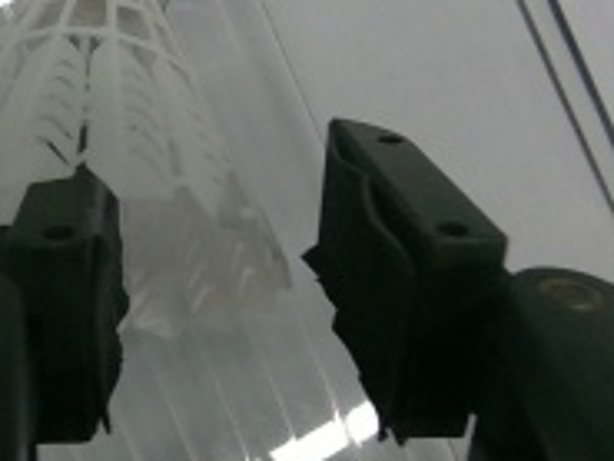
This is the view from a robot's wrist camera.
In the real scene, point (x=449, y=210) and point (x=383, y=353) are separated by 0.019 m, point to point.
In the real scene, point (x=399, y=303) and point (x=54, y=180) are separated by 0.044 m, point to point.
In the real scene, point (x=277, y=363) and point (x=386, y=442) are separated by 0.029 m, point to point.
The depth of point (x=277, y=363) is 0.150 m.
From the lens, point (x=386, y=442) is about 0.157 m away.
